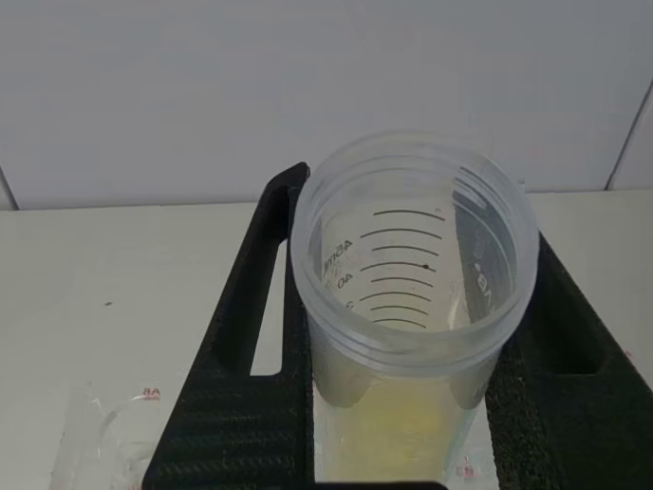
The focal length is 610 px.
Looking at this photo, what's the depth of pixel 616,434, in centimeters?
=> The depth is 7.0 cm.
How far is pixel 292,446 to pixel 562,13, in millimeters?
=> The distance is about 322 mm.
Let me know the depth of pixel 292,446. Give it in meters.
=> Approximately 0.071 m.
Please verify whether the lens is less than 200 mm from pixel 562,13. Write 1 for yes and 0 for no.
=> 0
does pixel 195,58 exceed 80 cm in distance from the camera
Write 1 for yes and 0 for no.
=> 0
